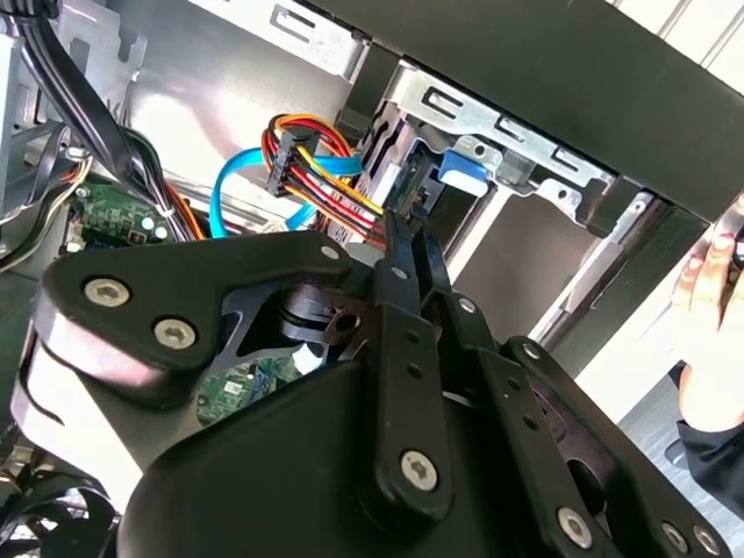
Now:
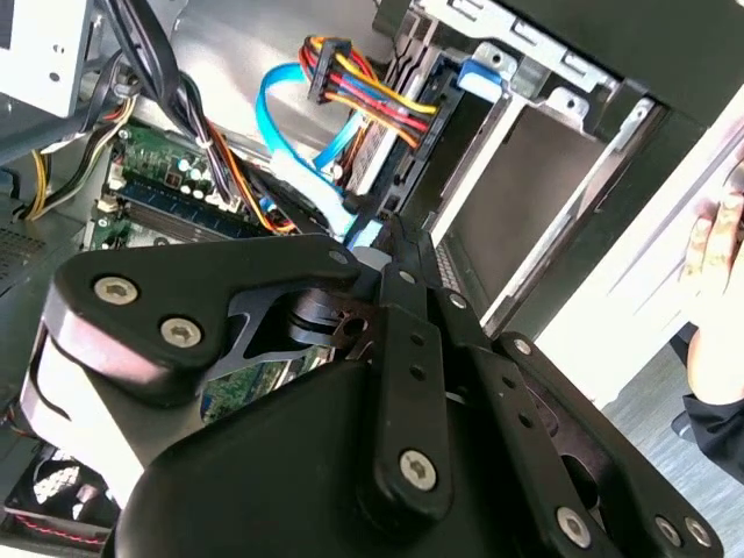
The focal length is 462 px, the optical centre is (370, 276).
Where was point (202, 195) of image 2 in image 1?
hidden
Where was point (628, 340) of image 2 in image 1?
[619, 379]
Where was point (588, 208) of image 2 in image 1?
[584, 301]
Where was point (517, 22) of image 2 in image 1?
[502, 119]
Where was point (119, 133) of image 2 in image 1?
[76, 191]
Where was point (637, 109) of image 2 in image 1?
[635, 203]
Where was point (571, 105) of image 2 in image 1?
[562, 195]
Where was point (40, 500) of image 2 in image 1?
out of view
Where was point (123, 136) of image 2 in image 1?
[81, 194]
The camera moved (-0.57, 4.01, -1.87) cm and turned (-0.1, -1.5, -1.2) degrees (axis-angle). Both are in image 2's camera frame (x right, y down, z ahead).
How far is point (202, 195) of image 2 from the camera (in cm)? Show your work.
Same point in image 1: hidden, so can't triangulate
Estimated depth ~ 33.5 cm
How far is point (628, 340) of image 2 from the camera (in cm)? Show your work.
Same point in image 1: (619, 379)
Lens distortion: small
Without the rotation = (619, 379) rotated by (0.1, 1.5, 1.2) degrees = (632, 385)
Parallax in y = 385 - 340 = 45 px
Pixels from centre = 385 - 276 = 109 px
Depth = (focal length * move down - pixels from centre * move ahead) / parallax = (462 * 4.01 - 109 * (-1.87)) / 45 = (1852.62 - (-203.83)) / 45 = 2056.45 / 45 = 45.7 cm
